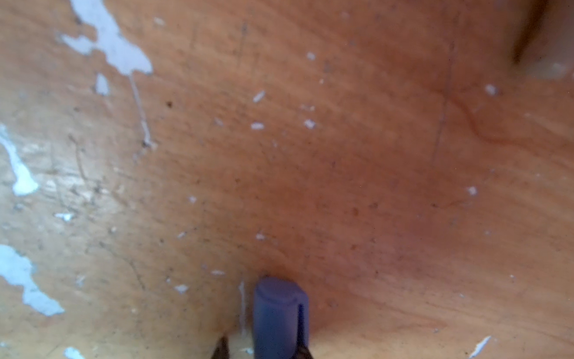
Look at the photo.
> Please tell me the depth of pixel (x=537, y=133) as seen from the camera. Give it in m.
about 0.090 m
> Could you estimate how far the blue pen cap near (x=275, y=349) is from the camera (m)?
about 0.081 m
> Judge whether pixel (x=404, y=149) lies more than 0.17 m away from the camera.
no
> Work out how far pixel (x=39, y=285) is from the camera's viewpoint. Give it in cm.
about 6.9 cm
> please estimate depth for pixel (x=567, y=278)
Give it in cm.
about 12.1 cm
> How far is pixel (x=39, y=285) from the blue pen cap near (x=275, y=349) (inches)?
about 2.5 in
